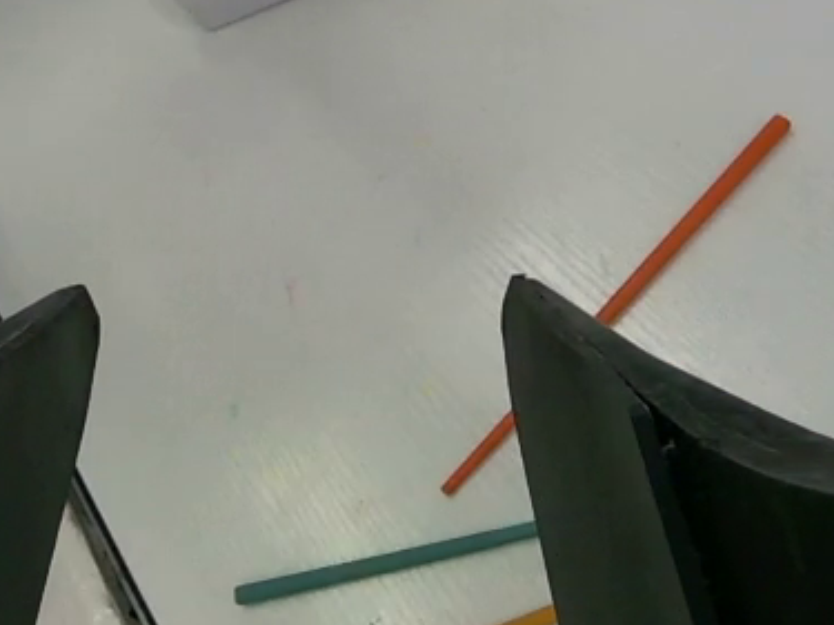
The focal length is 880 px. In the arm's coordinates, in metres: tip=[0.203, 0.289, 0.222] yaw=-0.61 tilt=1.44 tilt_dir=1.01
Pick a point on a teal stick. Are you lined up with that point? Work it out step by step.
Teal stick: pixel (276, 588)
Where the gripper would land, going straight down: (548, 519)
Error right in the picture ≈ -0.104 m
Error up in the picture ≈ -0.015 m
Picture right, in the arm's axes = (cos(yaw), sin(yaw)) = (cos(-0.61), sin(-0.61)) = (0.820, -0.573)
Picture up, in the arm's axes = (-sin(yaw), cos(yaw)) = (0.573, 0.820)
Move = error right × picture right + error up × picture up = -0.104 × (0.820, -0.573) + (-0.015) × (0.573, 0.820) = (-0.094, 0.047) m
New position = tip + move = (0.203, 0.289) + (-0.094, 0.047) = (0.109, 0.336) m
Distance to move = √((-0.094)² + 0.047²) = 0.105 m
Lined up (within 0.02 m)? 0.105 ≥ 0.02, so no
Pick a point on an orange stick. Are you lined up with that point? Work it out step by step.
Orange stick: pixel (777, 127)
Where the gripper would land, going straight down: (548, 519)
Error right in the picture ≈ 0.106 m
Error up in the picture ≈ 0.126 m
Picture right, in the arm's axes = (cos(yaw), sin(yaw)) = (cos(-0.61), sin(-0.61)) = (0.820, -0.573)
Picture up, in the arm's axes = (-sin(yaw), cos(yaw)) = (0.573, 0.820)
Move = error right × picture right + error up × picture up = 0.106 × (0.820, -0.573) + 0.126 × (0.573, 0.820) = (0.159, 0.043) m
New position = tip + move = (0.203, 0.289) + (0.159, 0.043) = (0.362, 0.332) m
Distance to move = √(0.159² + 0.043²) = 0.165 m
Lined up (within 0.02 m)? 0.165 ≥ 0.02, so no
